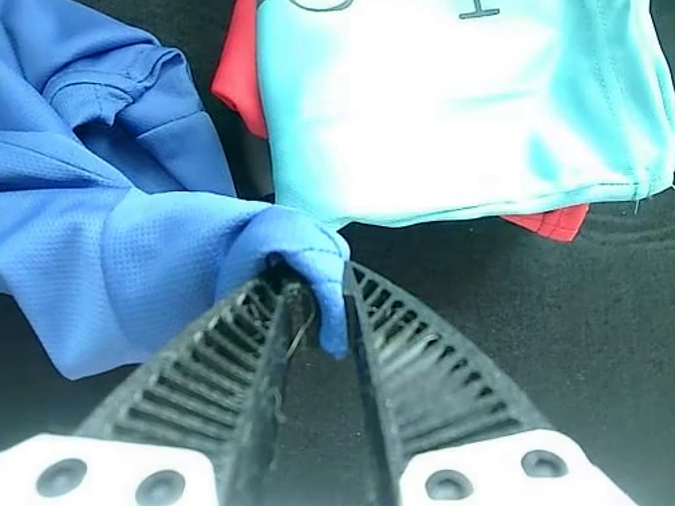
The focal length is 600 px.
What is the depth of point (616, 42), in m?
0.26
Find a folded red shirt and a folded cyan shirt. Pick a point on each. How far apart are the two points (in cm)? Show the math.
Folded red shirt: pixel (240, 64), depth ≈ 24.2 cm
Folded cyan shirt: pixel (456, 64), depth ≈ 25.2 cm
Offset across the image ≈ 8.8 cm
Depth offset = 25.2 − 24.2 = 1.0 cm
Total distance = √(offset across the image² + depth offset²) = √(8.8² + 1.0²) = 8.9 cm
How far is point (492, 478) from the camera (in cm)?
7.3
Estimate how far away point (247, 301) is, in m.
0.12
